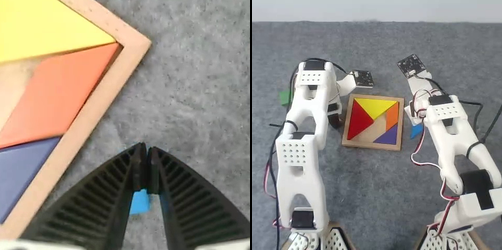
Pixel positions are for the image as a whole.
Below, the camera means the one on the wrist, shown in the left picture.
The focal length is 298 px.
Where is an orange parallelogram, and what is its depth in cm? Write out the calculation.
Pixel: (51, 103)
Endpoints: (29, 79), (79, 111)
Size in pixels = √((79 − 29)² + (111 − 79)²) = 59 px
Actual size ≈ 2.8 cm
Depth = focal length × actual size / size in pixels = 298 × 2.8 / 59 = 14.1 cm
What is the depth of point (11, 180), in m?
0.14
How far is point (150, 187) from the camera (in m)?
0.12
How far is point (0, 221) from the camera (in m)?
0.14
